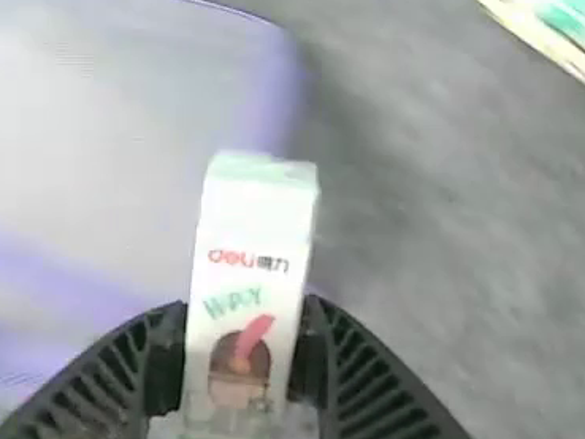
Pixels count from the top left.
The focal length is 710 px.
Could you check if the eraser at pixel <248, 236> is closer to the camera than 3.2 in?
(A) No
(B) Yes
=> A
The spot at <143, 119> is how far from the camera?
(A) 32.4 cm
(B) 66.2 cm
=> A
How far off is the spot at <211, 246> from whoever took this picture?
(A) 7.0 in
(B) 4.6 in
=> B
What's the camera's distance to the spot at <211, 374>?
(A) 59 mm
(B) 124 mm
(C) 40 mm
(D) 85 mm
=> B
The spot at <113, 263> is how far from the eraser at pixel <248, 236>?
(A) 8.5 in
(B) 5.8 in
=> A
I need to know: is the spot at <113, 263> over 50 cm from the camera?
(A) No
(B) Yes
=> A
